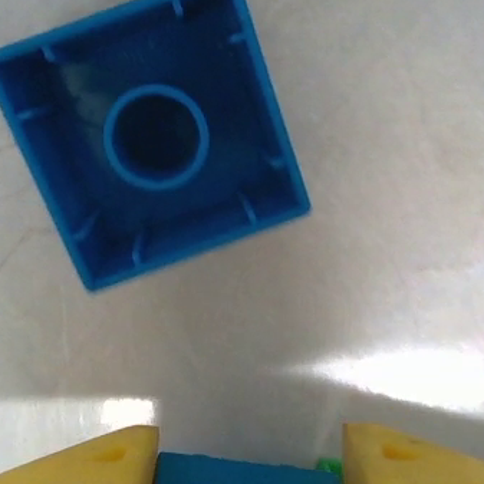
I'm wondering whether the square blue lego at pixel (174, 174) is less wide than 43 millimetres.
yes
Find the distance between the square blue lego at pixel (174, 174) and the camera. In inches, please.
roughly 3.0 inches
